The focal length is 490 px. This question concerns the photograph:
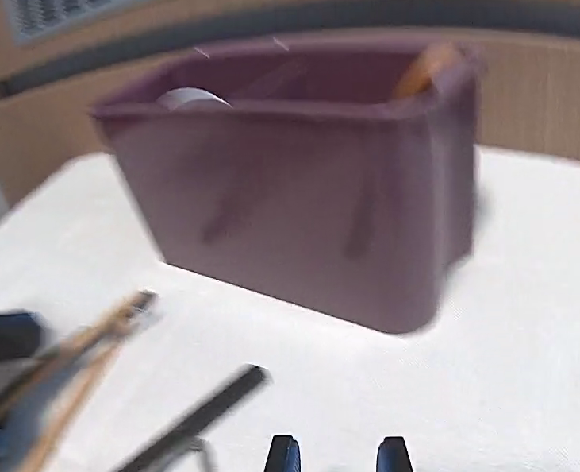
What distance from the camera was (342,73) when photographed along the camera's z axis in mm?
231

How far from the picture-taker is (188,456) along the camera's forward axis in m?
0.180

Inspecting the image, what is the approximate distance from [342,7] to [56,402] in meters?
0.300

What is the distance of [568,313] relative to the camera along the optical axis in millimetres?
196

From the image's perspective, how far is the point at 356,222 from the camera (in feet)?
0.597

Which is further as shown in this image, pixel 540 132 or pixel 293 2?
pixel 293 2

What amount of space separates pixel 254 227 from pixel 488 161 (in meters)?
0.179

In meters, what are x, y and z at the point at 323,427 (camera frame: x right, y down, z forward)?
(0.012, 0.074, 0.179)

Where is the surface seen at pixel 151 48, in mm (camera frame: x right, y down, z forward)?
(-125, -171, 407)

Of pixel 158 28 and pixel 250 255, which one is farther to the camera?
pixel 158 28

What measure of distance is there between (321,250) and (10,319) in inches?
5.79

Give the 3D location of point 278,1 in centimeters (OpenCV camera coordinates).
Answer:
(-1.2, -17.1, 32.7)

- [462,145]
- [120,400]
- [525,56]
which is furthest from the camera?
[525,56]

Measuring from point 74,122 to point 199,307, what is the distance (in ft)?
1.158

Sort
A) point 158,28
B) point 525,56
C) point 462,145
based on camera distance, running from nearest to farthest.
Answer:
point 462,145, point 525,56, point 158,28

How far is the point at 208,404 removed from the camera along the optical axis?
199 millimetres

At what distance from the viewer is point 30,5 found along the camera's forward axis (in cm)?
41.9

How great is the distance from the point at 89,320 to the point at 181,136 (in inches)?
5.11

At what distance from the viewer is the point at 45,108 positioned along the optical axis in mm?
504

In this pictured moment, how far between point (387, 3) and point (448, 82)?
0.168 meters

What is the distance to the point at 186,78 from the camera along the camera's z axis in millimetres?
286

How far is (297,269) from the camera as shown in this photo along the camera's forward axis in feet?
0.727
